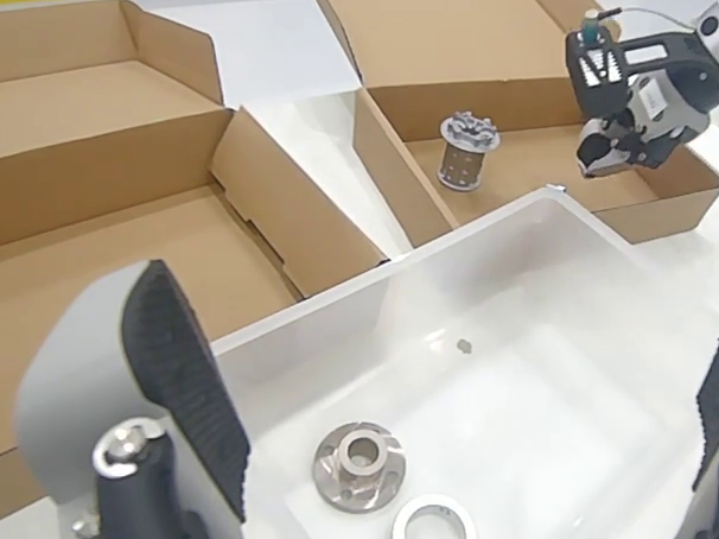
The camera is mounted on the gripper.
**Question:** Check whether the flanged hub measures more than 10 cm from side to side. Answer yes or no.
**Answer:** No.

**Question:** What distance is the flanged hub from the camera at? (Unit: centimetres)
**Answer:** 35.6 cm.

